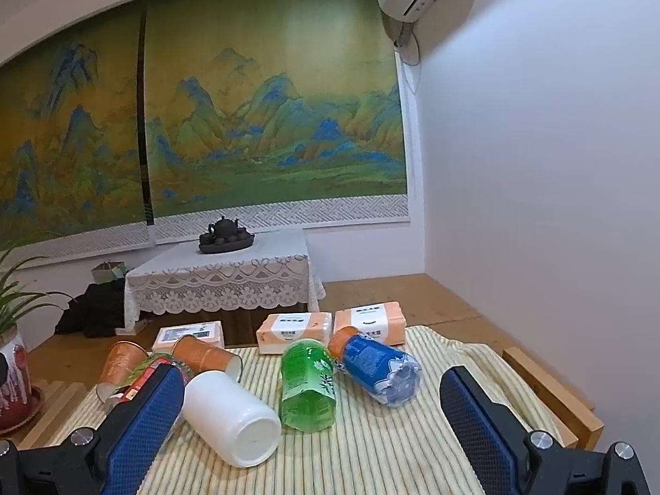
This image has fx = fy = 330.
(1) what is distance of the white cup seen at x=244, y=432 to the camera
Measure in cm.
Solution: 27.6 cm
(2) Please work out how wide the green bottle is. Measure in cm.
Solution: 5.5 cm
